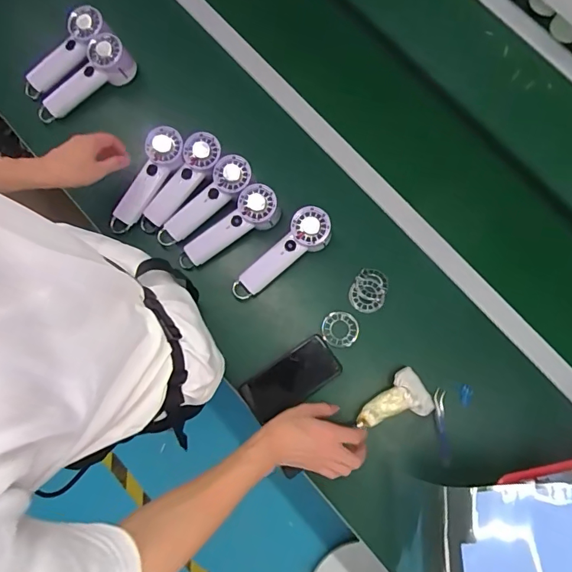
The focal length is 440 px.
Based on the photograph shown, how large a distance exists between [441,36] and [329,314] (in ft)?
2.651

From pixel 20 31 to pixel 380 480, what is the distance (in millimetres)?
1049

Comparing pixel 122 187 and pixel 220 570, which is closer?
pixel 122 187

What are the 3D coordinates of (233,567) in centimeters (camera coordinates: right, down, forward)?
(-15.8, 85.0, 133.9)

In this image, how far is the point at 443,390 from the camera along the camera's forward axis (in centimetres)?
72.4

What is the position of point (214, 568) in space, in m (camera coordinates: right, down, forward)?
(-0.216, 0.851, 1.335)

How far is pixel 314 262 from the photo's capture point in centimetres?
76.4

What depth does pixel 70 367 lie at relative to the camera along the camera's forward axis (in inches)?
11.48

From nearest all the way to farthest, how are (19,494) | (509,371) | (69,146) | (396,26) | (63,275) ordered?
(19,494)
(63,275)
(69,146)
(509,371)
(396,26)

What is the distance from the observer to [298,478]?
4.485 ft

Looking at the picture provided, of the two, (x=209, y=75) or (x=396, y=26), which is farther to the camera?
(x=396, y=26)

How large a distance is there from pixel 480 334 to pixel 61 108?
0.825 m

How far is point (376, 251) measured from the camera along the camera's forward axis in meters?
0.757

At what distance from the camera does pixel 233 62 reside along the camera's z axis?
845 mm

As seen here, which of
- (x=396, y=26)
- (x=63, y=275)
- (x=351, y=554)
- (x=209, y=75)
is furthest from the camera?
(x=351, y=554)

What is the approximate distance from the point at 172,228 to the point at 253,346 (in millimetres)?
242

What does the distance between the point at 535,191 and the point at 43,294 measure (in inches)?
33.81

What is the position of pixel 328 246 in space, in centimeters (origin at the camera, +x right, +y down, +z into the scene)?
(7.4, -6.9, 76.5)

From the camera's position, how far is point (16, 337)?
0.257m

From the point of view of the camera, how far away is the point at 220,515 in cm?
49.1

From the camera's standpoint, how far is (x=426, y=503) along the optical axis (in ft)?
2.128

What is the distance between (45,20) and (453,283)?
919 mm

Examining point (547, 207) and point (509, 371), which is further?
point (547, 207)
